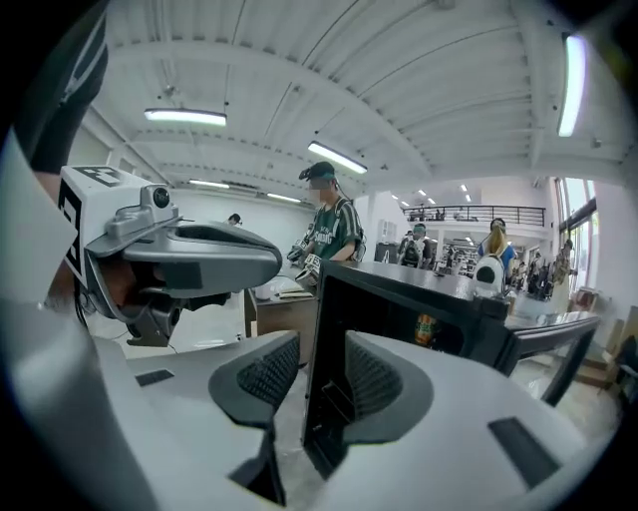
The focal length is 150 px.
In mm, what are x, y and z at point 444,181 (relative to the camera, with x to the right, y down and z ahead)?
(2739, -1667, 2667)

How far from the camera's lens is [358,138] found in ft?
7.754

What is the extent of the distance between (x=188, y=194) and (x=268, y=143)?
4256 mm

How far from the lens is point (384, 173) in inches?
137.79

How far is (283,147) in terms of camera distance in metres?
2.827

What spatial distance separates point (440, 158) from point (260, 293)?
152.27 inches

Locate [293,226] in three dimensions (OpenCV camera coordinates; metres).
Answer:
(-1.135, -1.117, 5.727)

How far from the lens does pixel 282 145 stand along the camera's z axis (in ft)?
9.022

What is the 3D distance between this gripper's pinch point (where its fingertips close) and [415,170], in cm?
425.5

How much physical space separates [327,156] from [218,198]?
180.50 inches

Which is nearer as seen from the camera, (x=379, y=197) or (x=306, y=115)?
(x=306, y=115)

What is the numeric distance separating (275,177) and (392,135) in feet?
11.734

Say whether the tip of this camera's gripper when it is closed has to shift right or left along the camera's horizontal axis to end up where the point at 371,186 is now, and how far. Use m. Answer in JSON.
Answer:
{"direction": "right", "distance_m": 1.509}

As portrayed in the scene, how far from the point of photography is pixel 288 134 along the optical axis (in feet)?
7.830

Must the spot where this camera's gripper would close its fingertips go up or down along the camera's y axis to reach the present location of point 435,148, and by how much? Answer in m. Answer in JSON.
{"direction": "up", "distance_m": 2.062}

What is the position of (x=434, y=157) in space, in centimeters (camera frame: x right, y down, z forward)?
(229.1, -201.3, 236.7)

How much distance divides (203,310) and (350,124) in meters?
3.833

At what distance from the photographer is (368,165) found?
10.721ft

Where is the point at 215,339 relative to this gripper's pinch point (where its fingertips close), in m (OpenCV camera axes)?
(-1.235, 0.933, 1.293)

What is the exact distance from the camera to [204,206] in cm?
463.0

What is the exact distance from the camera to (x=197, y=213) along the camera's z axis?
456.6 centimetres

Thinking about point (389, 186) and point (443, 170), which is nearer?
point (443, 170)

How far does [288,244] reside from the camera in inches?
224.98

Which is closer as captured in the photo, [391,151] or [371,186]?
[391,151]

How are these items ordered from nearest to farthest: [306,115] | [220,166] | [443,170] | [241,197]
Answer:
[306,115] < [443,170] < [220,166] < [241,197]

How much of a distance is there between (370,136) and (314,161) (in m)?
1.549

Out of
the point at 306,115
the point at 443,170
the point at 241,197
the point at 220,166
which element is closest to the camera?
the point at 306,115
